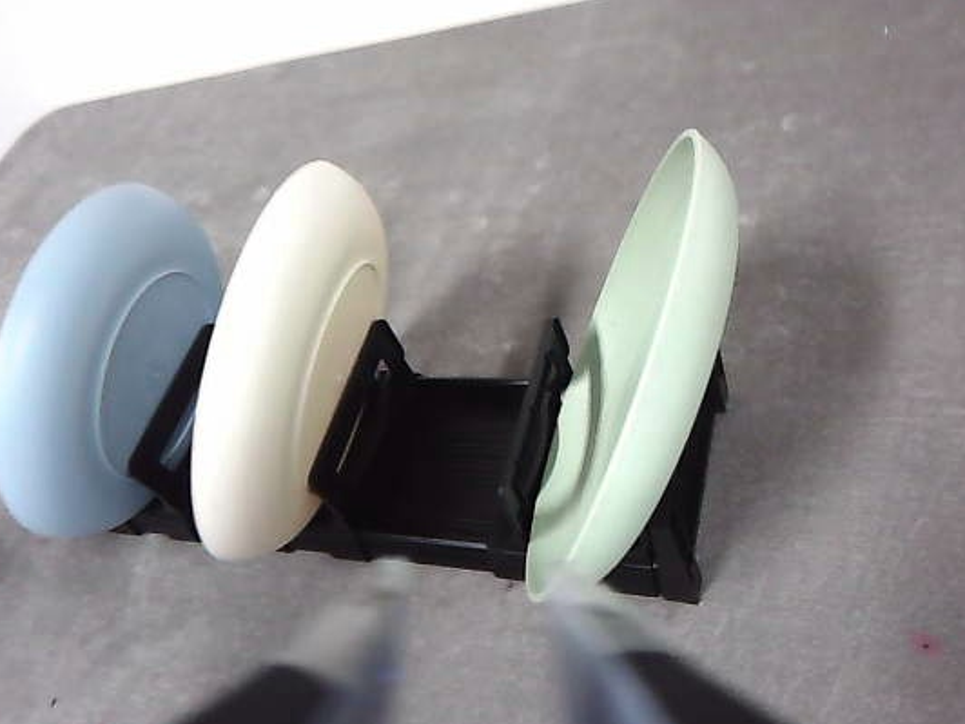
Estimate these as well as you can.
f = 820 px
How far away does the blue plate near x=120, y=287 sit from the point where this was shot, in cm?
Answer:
Approximately 40.5 cm.
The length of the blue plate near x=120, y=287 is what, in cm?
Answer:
Somewhere around 18.6 cm.
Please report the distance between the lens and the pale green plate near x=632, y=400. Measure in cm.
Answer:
The depth is 25.7 cm.
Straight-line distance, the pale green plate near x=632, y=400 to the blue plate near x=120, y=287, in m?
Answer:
It comes to 0.276 m.
